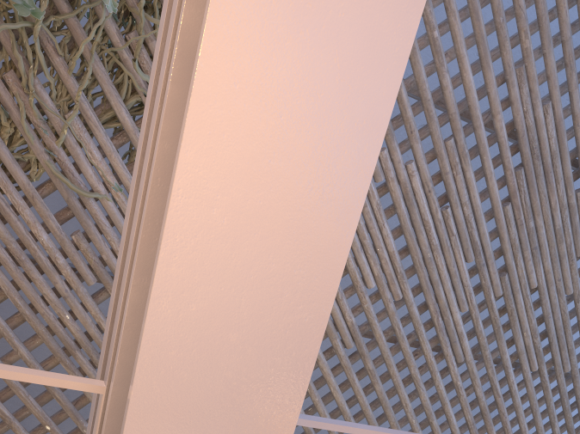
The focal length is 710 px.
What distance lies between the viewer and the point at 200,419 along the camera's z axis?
1.90 feet

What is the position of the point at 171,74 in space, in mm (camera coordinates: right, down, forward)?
(-90, -98, 624)

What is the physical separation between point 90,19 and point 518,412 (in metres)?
2.14

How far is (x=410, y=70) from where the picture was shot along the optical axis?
12.9 ft

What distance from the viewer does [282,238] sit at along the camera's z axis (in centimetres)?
58

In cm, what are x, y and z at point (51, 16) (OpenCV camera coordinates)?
(-56, -43, 200)

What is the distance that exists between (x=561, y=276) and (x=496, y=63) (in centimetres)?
146

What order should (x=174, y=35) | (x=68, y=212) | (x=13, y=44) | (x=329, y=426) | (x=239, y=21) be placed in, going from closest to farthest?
1. (x=239, y=21)
2. (x=174, y=35)
3. (x=329, y=426)
4. (x=13, y=44)
5. (x=68, y=212)

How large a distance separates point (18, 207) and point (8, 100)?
0.79 feet

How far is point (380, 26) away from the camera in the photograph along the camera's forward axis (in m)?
0.59

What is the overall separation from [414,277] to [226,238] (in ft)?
11.9

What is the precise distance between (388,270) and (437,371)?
49 centimetres

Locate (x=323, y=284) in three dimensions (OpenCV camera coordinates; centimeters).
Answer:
(3, 5, 60)

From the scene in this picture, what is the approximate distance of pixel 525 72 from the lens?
8.76 ft

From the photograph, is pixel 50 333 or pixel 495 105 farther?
pixel 495 105

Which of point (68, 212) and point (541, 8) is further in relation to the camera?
point (541, 8)

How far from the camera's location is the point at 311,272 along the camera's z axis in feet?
1.96

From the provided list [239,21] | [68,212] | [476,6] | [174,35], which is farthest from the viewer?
[476,6]

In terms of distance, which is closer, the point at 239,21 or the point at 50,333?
the point at 239,21

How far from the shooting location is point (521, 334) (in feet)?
9.54

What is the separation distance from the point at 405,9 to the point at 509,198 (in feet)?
7.51

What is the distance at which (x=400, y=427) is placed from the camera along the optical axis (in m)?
2.80

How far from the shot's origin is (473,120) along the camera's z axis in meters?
2.62
